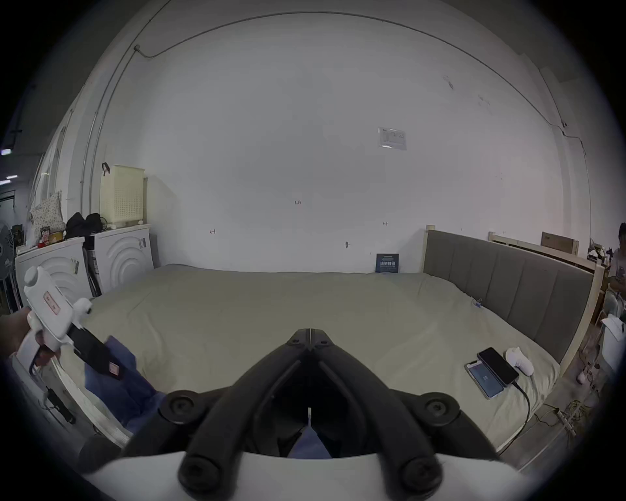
Am I right that point (x=346, y=366) is closer to the camera than point (x=430, y=215), or not? (yes/no) -> Yes.
